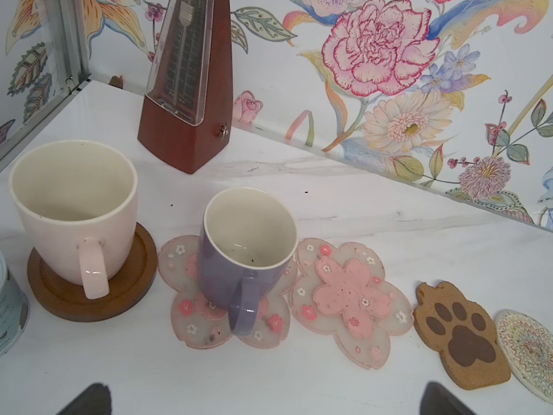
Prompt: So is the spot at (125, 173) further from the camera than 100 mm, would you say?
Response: Yep

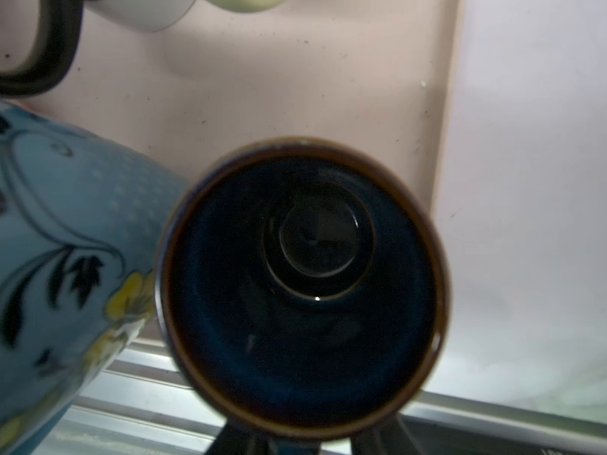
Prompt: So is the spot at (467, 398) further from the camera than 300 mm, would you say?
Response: Nope

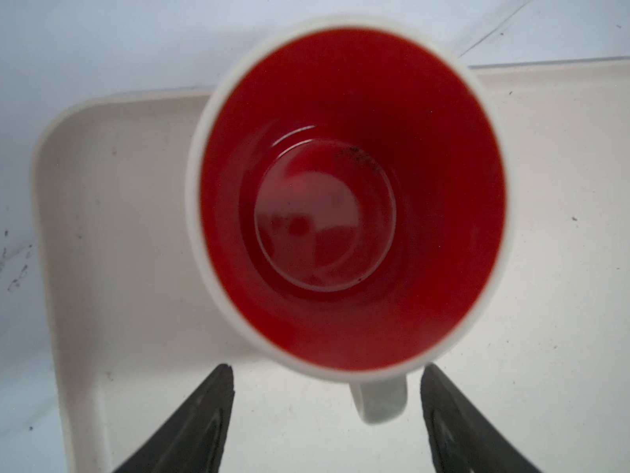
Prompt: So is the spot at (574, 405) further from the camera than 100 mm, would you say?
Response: Yep

